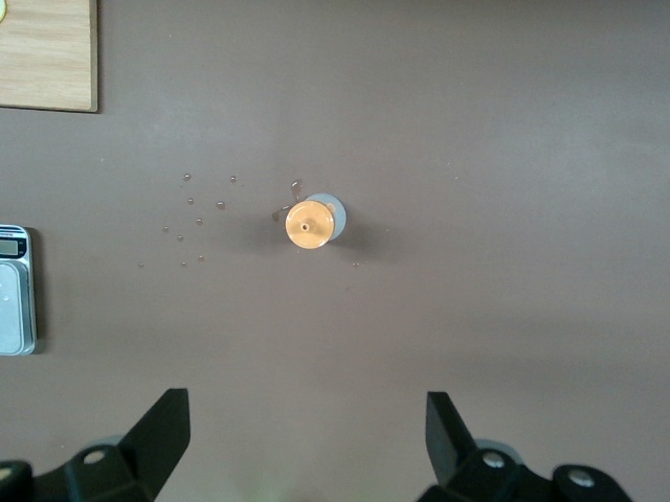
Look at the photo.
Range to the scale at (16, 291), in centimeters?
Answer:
59.8cm or so.
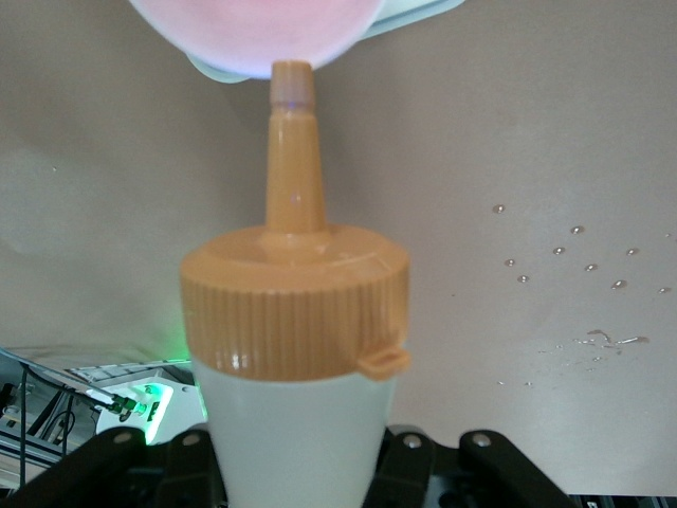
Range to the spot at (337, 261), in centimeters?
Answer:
23.1cm or so.
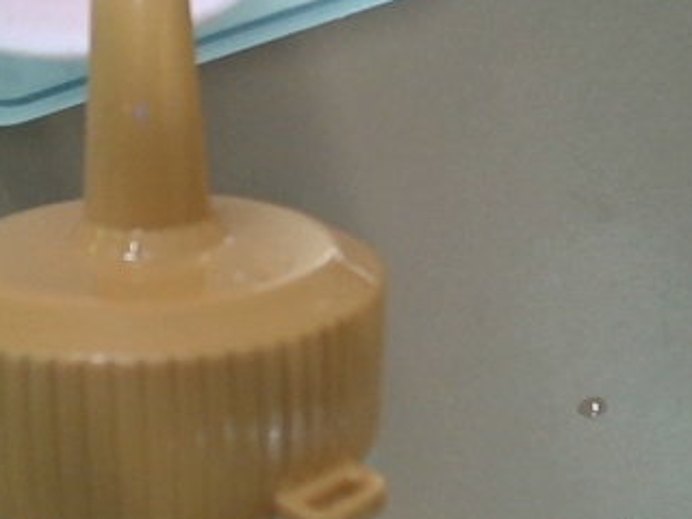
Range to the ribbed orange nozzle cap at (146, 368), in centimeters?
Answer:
6.5cm or so.
